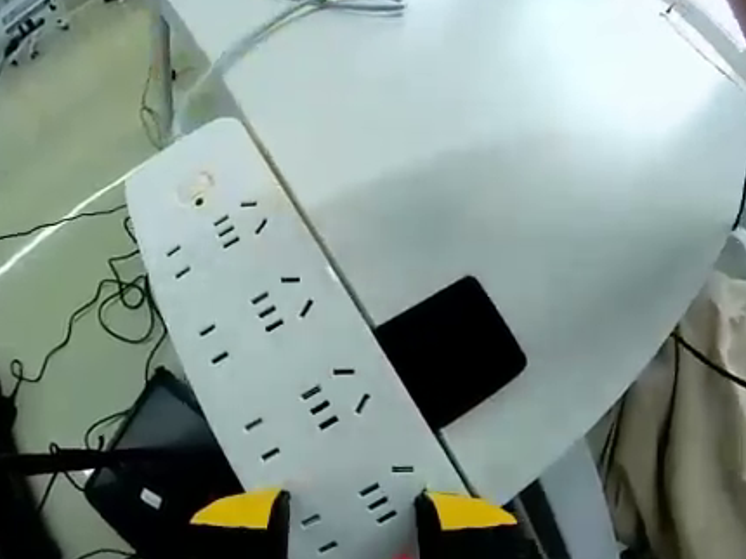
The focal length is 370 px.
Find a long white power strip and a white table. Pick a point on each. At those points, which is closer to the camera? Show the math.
Long white power strip: pixel (273, 360), depth ≈ 13.5 cm
White table: pixel (514, 136), depth ≈ 18.9 cm
Compare the depths: 13.5 < 18.9
Answer: long white power strip
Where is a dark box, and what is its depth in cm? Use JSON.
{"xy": [158, 464], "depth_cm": 73.6}
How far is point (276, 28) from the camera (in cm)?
21.3
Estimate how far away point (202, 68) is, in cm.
21.3
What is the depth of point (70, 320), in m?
0.883
